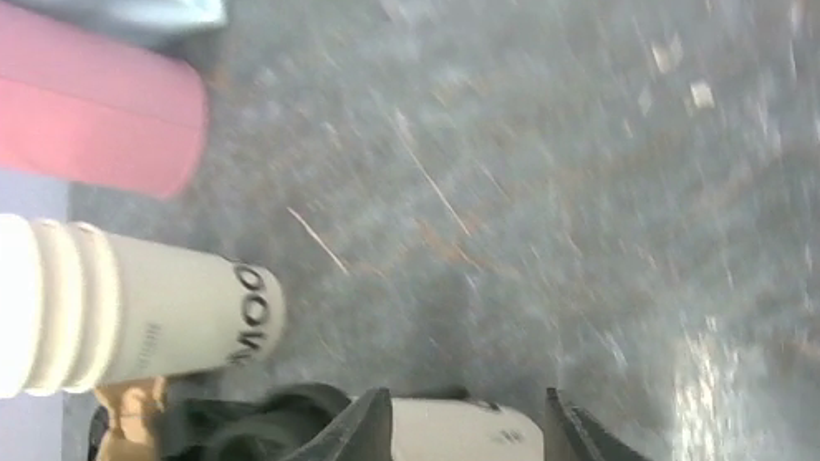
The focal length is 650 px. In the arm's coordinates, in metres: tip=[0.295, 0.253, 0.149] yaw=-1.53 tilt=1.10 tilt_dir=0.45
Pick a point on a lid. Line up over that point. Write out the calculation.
Lid: at (5, 279)
Where the gripper would land: (678, 393)
Offset right in the picture ≈ -0.268 m
Offset up in the picture ≈ 0.054 m
Picture right, in the arm's axes = (cos(yaw), sin(yaw)) = (cos(-1.53), sin(-1.53)) = (0.041, -0.999)
Picture up, in the arm's axes = (-sin(yaw), cos(yaw)) = (0.999, 0.041)
Move = offset right * picture right + offset up * picture up = -0.268 * (0.041, -0.999) + 0.054 * (0.999, 0.041) = (0.043, 0.270) m
New position = tip + move = (0.295, 0.253) + (0.043, 0.270) = (0.338, 0.523) m
Distance to move = sqrt(0.043^2 + 0.270^2) = 0.273 m
Lined up already (within 0.02 m)? 0.273 >= 0.02, so no
